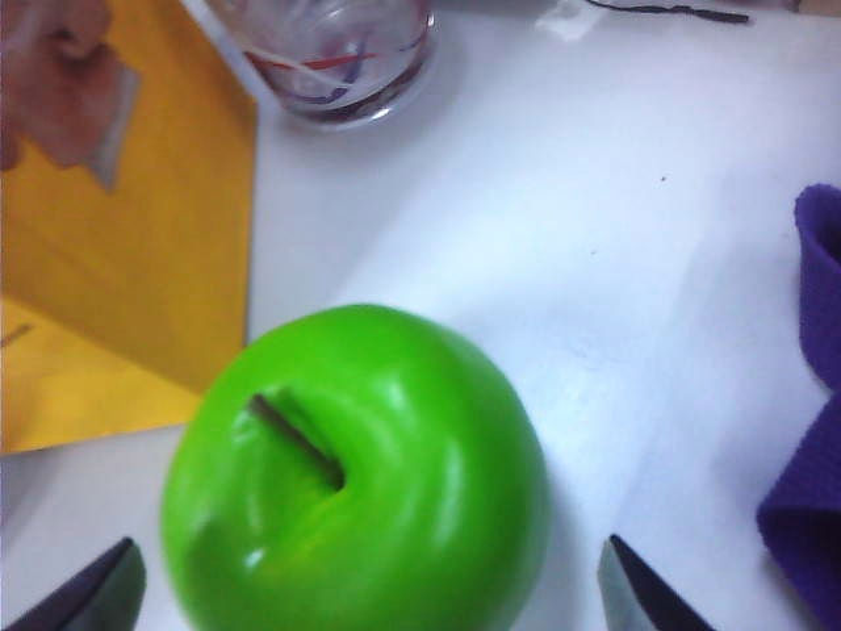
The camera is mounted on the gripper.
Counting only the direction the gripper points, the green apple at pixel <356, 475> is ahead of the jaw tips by 15 millimeters.
